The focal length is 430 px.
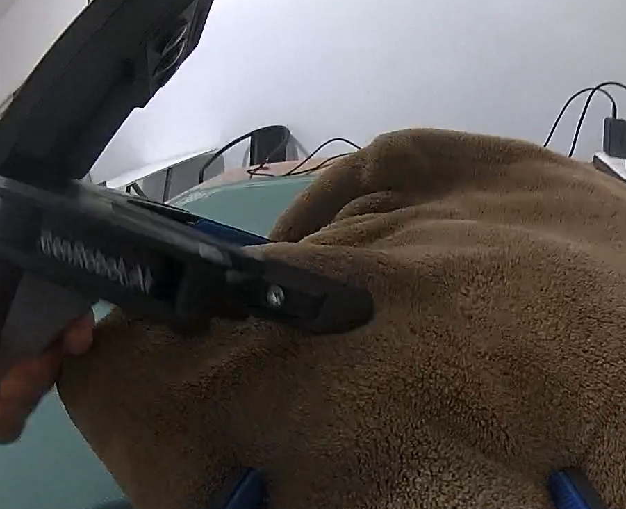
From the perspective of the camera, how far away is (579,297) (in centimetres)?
11.6

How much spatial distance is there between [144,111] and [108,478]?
2.95 m

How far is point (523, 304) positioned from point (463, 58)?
2005 mm

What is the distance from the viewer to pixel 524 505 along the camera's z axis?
0.08 m

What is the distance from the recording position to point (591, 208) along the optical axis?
0.16 meters

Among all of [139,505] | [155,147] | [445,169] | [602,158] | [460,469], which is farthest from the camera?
[155,147]

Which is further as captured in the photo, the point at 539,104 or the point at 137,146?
the point at 137,146

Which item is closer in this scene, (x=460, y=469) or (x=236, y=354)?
(x=460, y=469)

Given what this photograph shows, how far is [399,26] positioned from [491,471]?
2.13m

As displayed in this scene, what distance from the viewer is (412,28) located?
1822 millimetres

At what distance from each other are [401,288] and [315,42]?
222.4cm

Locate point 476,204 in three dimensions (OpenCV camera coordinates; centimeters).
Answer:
(7.5, -2.6, 19.2)

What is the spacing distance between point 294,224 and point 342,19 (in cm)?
208.5

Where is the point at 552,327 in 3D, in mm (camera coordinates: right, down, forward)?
(70, 19, 111)

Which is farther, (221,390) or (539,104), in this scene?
(539,104)

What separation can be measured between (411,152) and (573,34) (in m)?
1.92

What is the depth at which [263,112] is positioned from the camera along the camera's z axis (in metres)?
2.34

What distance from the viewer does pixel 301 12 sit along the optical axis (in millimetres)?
2003

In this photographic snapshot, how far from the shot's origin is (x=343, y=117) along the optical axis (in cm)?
215.6

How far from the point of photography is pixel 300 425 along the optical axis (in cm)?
10.8

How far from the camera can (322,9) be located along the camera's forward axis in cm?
195.9

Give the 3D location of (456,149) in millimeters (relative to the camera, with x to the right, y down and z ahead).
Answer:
(78, -63, 230)

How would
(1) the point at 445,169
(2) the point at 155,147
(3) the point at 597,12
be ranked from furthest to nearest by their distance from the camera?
(2) the point at 155,147
(3) the point at 597,12
(1) the point at 445,169
